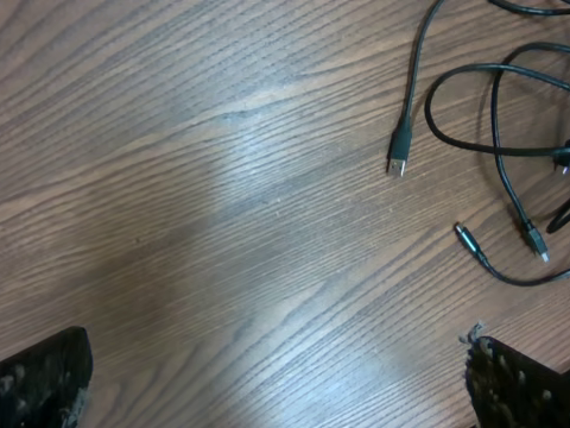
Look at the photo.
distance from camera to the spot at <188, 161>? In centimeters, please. 29.5 cm.
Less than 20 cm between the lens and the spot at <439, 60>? No.
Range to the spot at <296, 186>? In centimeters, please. 31.3 cm.
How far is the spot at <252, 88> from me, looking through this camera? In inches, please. 11.7 in.
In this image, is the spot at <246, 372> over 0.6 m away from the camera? No.
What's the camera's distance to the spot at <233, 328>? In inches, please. 12.5 in.
